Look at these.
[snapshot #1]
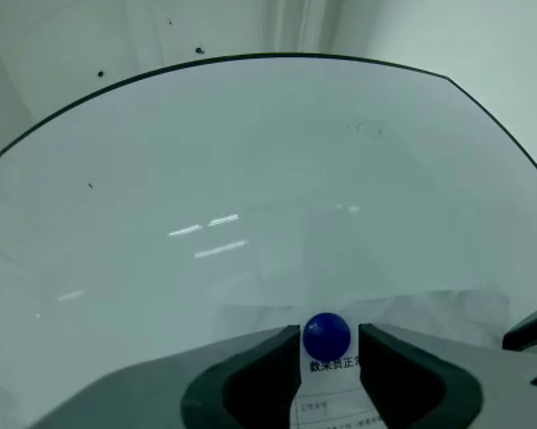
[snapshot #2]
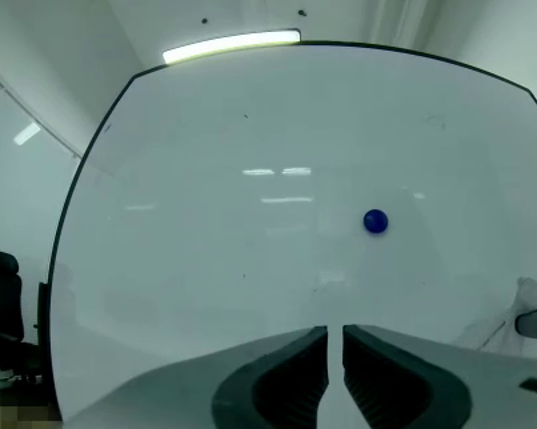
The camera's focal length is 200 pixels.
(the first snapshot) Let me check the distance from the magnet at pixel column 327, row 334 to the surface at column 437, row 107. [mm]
426
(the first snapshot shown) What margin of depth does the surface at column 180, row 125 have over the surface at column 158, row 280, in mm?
92
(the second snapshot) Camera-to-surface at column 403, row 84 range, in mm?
293
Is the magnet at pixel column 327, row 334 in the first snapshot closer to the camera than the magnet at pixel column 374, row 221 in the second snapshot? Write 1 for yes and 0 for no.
1
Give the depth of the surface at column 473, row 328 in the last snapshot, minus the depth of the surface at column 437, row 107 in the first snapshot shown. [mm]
-136
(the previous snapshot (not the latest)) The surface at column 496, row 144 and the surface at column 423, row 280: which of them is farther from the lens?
surface at column 496, row 144
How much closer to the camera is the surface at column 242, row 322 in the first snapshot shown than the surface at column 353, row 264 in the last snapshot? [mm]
80
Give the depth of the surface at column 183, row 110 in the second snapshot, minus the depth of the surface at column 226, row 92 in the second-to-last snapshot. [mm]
110
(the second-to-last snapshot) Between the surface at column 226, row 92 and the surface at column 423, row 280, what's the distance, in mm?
320
